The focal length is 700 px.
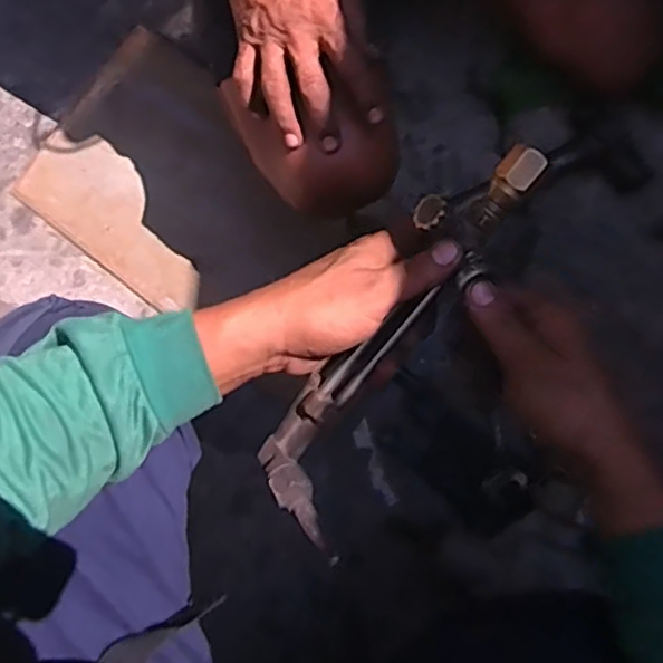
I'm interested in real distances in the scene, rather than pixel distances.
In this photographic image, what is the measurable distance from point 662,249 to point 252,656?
654mm

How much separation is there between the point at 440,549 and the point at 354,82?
47.9 cm

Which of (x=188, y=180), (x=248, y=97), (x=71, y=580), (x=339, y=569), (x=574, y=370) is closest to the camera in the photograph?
(x=574, y=370)

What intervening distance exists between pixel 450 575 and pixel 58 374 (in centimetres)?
48.9

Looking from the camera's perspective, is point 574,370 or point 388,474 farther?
point 388,474

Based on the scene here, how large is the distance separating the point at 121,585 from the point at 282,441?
150 millimetres

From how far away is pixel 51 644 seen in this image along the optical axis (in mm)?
461

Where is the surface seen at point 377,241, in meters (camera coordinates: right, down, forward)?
(0.028, -0.055, 0.427)

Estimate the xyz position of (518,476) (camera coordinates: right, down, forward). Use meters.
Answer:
(0.138, 0.106, 0.518)

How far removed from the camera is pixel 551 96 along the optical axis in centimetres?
85.4

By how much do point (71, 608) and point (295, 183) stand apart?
365mm

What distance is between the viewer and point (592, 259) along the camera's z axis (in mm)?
840

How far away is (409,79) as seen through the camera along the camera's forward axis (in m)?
0.901

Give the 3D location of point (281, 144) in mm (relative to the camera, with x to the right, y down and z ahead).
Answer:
(-42, -158, 595)

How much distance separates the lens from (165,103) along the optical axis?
873 mm

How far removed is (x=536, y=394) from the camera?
38.0 centimetres

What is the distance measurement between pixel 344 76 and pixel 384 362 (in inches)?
14.40

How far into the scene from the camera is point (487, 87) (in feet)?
2.898

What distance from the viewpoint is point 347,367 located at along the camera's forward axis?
17.84 inches

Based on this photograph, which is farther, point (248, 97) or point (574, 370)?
point (248, 97)

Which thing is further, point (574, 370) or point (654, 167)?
point (654, 167)

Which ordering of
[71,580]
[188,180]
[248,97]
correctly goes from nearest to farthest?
1. [71,580]
2. [248,97]
3. [188,180]

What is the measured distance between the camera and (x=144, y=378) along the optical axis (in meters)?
0.394
